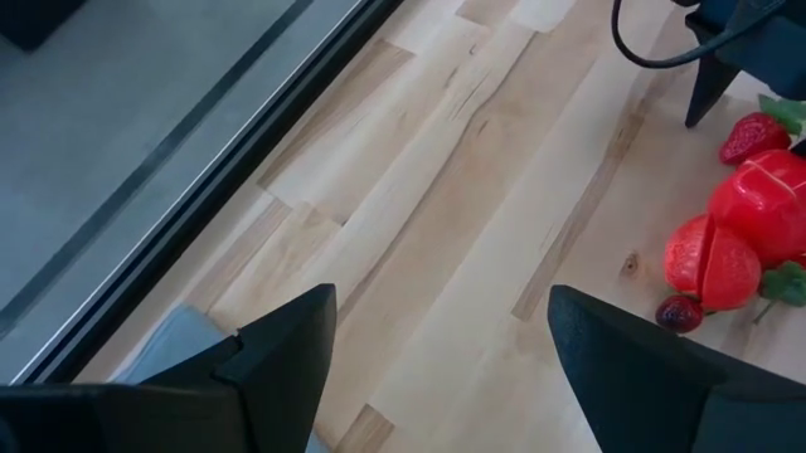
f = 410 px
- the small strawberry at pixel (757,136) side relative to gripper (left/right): right
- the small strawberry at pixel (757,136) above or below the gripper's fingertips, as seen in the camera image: above
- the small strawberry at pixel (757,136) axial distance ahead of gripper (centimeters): 16.5
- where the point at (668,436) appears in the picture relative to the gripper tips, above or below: below
